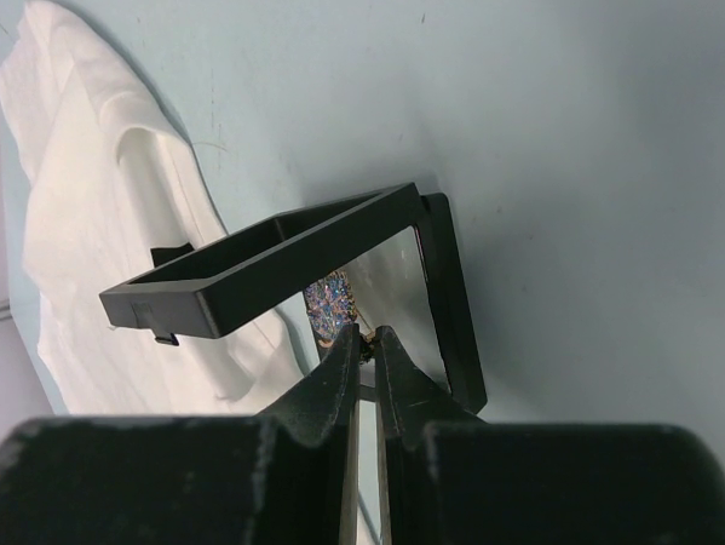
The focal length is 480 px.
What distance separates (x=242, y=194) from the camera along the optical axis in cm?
21.4

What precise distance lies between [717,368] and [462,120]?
8.3cm

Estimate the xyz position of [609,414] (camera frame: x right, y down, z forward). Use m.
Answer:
(0.061, 0.035, 0.115)

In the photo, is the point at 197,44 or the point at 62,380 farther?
the point at 62,380

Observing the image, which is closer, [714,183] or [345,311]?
[714,183]

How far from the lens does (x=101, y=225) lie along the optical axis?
0.36 m

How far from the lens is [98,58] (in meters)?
0.26

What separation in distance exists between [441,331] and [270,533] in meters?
0.11

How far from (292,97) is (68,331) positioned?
0.51 meters

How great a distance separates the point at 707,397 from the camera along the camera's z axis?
0.10 m

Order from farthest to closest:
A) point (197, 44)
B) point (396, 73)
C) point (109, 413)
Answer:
1. point (109, 413)
2. point (197, 44)
3. point (396, 73)

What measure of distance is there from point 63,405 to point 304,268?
2.794 ft

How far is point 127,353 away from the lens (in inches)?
15.75

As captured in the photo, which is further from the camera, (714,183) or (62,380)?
(62,380)

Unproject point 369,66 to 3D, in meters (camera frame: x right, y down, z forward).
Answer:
(0.002, -0.063, 0.144)

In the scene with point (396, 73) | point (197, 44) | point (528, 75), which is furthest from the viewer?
point (197, 44)

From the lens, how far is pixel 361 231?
0.12m

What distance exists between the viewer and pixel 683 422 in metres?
0.10

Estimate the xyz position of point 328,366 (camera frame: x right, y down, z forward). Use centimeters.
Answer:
(-0.7, 2.1, 10.5)

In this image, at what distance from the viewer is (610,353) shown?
0.363 ft

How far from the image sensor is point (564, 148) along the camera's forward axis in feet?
0.36

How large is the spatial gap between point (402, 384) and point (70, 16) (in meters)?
0.31

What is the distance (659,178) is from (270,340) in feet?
0.57
